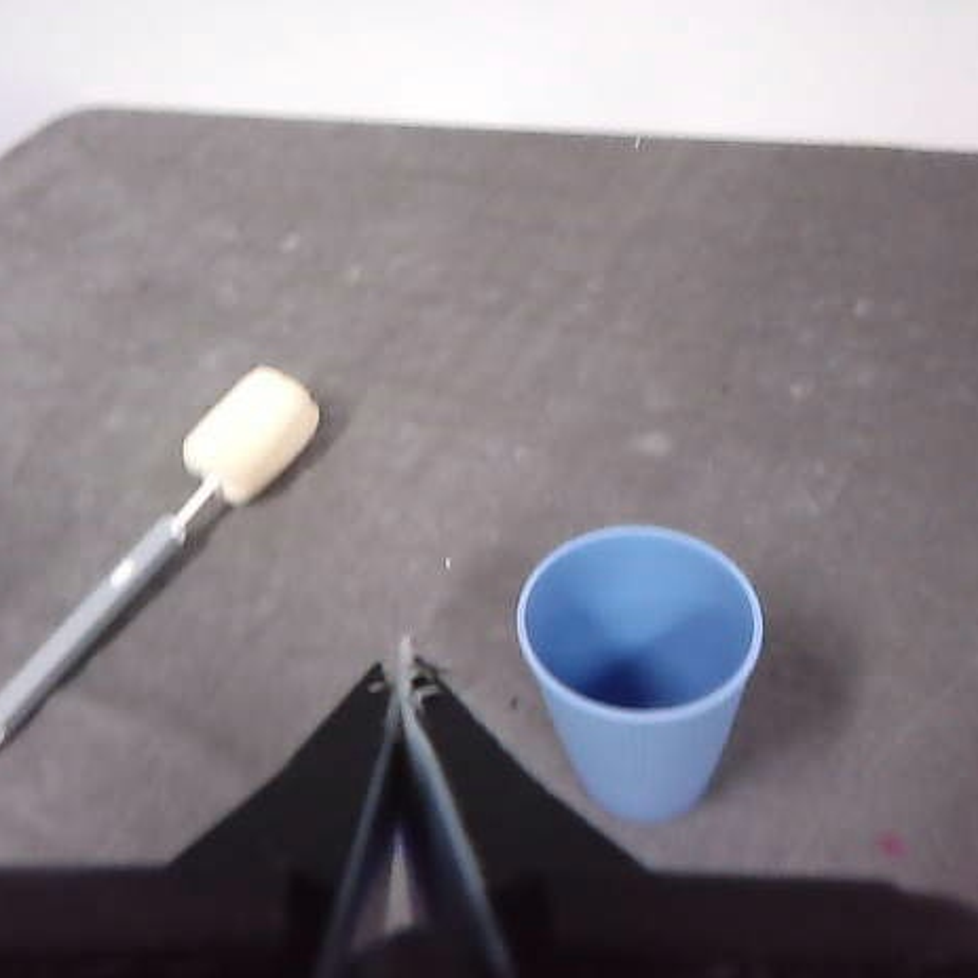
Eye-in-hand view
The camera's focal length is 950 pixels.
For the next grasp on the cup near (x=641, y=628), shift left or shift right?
Right.

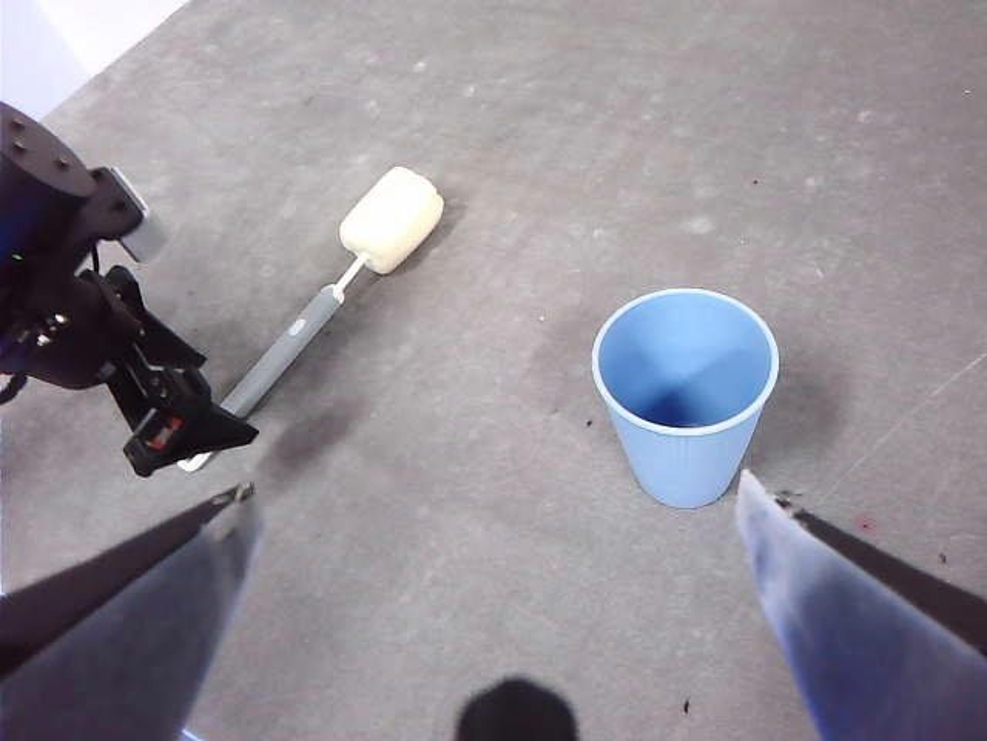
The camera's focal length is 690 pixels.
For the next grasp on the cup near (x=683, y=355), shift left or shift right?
Right.

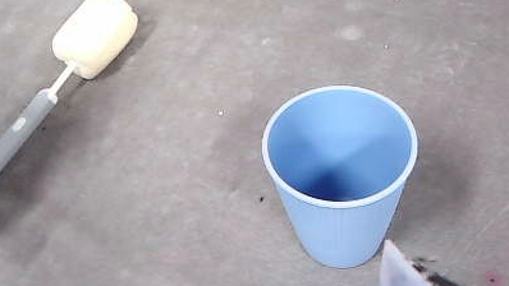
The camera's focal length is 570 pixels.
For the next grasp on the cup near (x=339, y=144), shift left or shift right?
Right.

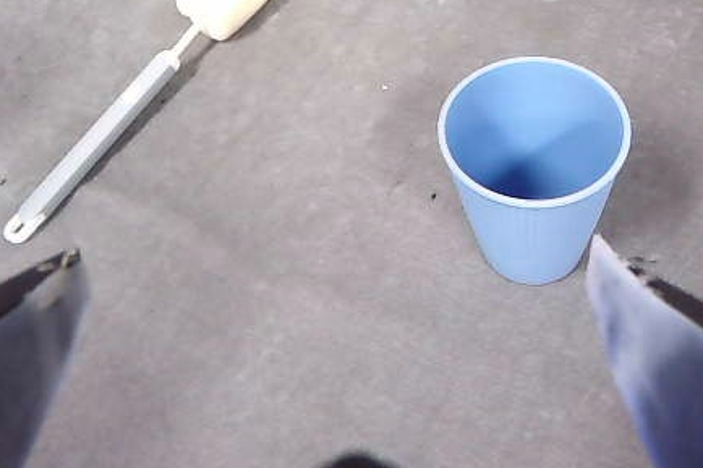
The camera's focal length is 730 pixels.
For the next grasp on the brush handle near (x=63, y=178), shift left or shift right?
Left.

